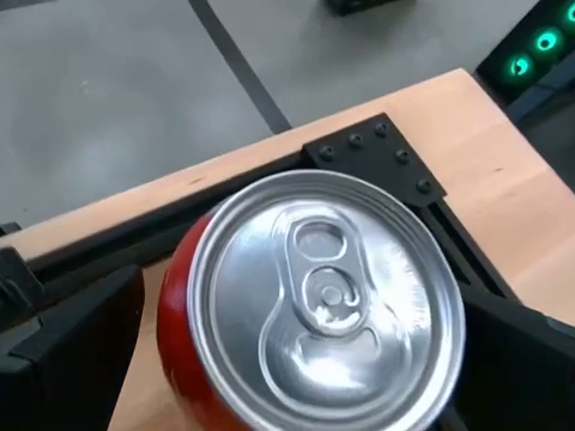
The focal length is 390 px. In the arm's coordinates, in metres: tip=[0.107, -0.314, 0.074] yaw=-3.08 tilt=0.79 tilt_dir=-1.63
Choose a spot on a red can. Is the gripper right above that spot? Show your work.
Red can: at (325, 293)
Going straight down, the gripper lands at: (285, 281)
Error right in the image ≈ 0.001 m
Error up in the image ≈ -0.011 m
Image right, in the arm's axes = (cos(yaw), sin(yaw)) = (cos(-3.08), sin(-3.08)) = (-0.998, -0.062)
Image up, in the arm's axes = (-sin(yaw), cos(yaw)) = (0.062, -0.998)
Move = error right · image right + error up · image up = 0.001 · (-0.998, -0.062) + (-0.011) · (0.062, -0.998) = (-0.002, 0.011) m
Goal = tip + move = (0.107, -0.314) + (-0.002, 0.011) = (0.105, -0.303) m
Distance to move = √((-0.002)² + 0.011²) = 0.011 m
Lined up (within 0.02 m)? 0.011 < 0.02, so yes
